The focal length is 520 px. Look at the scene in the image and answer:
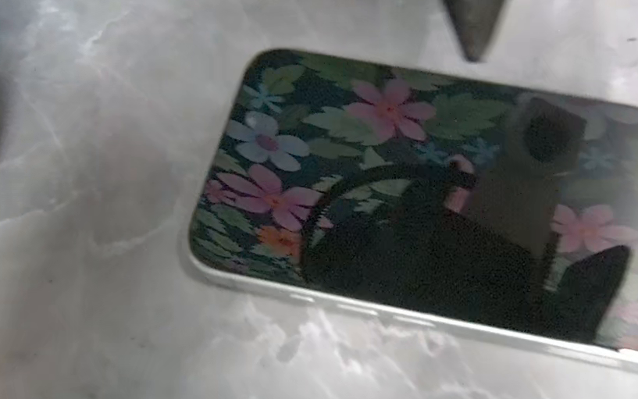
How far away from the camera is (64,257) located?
0.501ft

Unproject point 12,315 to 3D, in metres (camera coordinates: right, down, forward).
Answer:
(-0.080, 0.029, 0.146)

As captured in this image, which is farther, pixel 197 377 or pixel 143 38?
pixel 143 38

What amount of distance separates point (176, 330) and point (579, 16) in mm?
158

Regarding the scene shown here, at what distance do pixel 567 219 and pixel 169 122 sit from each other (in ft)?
0.397

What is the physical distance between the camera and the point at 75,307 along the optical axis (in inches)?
5.72

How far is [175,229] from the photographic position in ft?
0.500

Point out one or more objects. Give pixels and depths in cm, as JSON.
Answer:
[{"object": "phone", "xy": [474, 217], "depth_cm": 13.3}]

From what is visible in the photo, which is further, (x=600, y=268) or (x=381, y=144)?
(x=381, y=144)

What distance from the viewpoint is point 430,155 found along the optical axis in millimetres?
142

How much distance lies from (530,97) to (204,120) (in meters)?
0.099

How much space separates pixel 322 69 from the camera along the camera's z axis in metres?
0.158

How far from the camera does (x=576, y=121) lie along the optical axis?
141 mm

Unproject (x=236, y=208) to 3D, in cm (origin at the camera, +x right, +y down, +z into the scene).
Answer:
(-2.1, 0.3, 14.2)

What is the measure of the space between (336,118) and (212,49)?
2.27 inches

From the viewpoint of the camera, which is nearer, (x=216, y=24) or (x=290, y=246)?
(x=290, y=246)

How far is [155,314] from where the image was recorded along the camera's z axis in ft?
0.464

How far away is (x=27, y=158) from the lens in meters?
0.170
